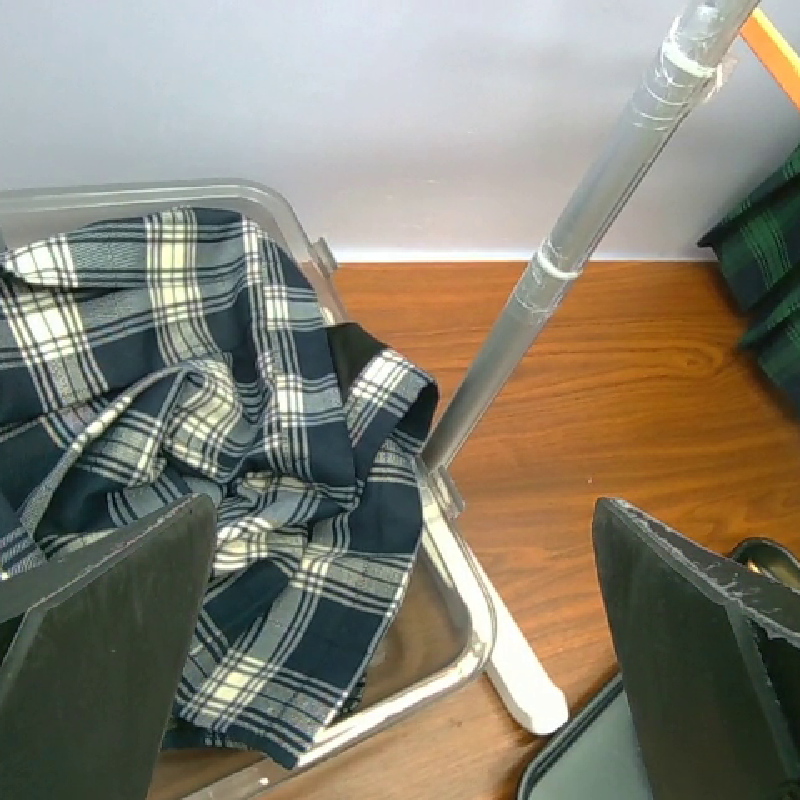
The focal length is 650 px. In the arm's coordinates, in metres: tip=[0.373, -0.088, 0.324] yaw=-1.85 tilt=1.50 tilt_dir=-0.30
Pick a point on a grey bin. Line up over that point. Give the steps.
Grey bin: at (470, 602)
Going straight down, the gripper lands at: (306, 710)
Gap right in the picture ≈ 0.091 m
Gap up in the picture ≈ 0.070 m
Picture right, in the arm's axes = (cos(yaw), sin(yaw)) = (cos(-1.85), sin(-1.85)) = (-0.276, -0.961)
Picture up, in the arm's axes = (-sin(yaw), cos(yaw)) = (0.961, -0.276)
Move = gap right × picture right + gap up × picture up = 0.091 × (-0.276, -0.961) + 0.070 × (0.961, -0.276) = (0.042, -0.107) m
Target = tip + move = (0.373, -0.088) + (0.042, -0.107) = (0.415, -0.195) m
Distance to move = √(0.042² + (-0.107)²) = 0.115 m
Lined up before the move (within 0.02 m)? 0.115 ≥ 0.02, so no
